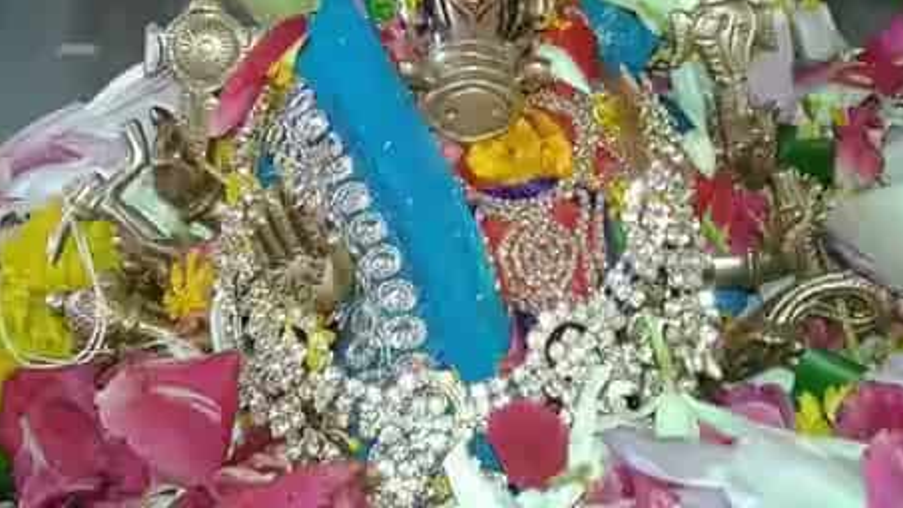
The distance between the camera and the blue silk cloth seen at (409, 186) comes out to 76 cm.
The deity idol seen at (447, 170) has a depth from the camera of 76 cm.
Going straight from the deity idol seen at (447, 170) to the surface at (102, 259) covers 17 cm.
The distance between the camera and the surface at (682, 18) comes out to 82 cm.
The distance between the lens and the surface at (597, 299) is 78 cm.
